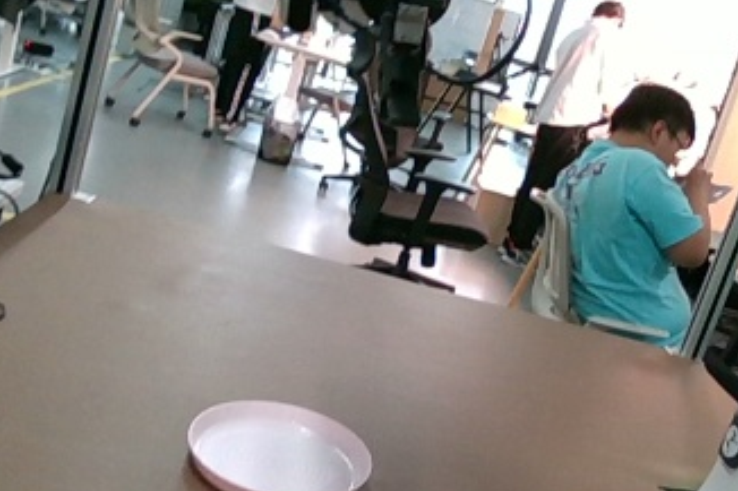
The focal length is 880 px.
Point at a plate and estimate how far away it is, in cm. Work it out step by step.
Location: (277, 455)
Edges: (189, 438), (369, 474)
Size in pixels = sqrt((369 - 189)^2 + (474 - 438)^2) = 184 px
True size ≈ 17.6 cm
Depth = focal length * true size / size in pixels = 880 * 17.6 / 184 = 84.2 cm
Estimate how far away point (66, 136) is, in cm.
135.3
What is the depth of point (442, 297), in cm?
155.5
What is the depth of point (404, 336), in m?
1.31
